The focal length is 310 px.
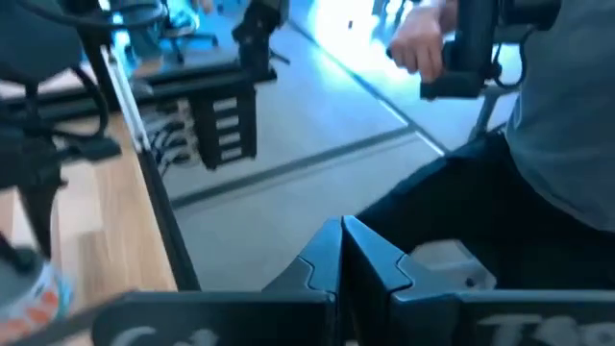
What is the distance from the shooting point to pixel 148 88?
509 millimetres

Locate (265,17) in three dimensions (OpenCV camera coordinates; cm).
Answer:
(-7.5, -26.7, 52.1)

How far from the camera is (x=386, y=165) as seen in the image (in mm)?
1503

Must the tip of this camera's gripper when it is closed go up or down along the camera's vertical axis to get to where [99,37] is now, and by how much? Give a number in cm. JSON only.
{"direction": "up", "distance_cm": 21.1}

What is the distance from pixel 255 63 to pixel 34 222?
16.17 inches

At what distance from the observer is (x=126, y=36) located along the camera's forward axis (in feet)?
1.58

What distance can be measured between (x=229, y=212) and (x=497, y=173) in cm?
95.5

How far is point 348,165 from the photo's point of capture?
147.5cm

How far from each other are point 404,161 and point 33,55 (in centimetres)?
148.2

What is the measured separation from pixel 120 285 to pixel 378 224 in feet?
1.37

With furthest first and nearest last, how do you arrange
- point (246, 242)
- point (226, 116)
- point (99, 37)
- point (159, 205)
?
point (246, 242)
point (226, 116)
point (99, 37)
point (159, 205)

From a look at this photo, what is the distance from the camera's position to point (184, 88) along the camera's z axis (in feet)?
1.73

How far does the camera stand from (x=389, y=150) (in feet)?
5.19

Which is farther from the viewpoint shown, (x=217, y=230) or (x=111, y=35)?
(x=217, y=230)

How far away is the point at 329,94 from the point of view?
1892 mm

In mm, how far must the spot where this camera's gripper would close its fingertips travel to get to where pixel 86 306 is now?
305

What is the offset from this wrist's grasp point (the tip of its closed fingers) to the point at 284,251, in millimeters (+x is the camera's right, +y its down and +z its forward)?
(-104, 255, 1032)

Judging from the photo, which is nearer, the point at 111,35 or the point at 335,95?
the point at 111,35

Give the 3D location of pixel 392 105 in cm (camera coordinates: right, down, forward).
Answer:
(49.2, -42.8, 186.6)

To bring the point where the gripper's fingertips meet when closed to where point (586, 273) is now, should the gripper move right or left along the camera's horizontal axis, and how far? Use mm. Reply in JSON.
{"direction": "right", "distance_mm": 379}

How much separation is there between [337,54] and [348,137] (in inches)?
36.96

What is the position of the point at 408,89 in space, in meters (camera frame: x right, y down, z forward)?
(0.629, -0.554, 1.987)

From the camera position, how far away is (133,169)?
415 mm

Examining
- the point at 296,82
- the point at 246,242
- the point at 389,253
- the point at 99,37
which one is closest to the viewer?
the point at 389,253

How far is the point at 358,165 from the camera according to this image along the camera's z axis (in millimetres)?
1483

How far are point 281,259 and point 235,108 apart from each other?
0.68m

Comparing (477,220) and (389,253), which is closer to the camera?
(389,253)
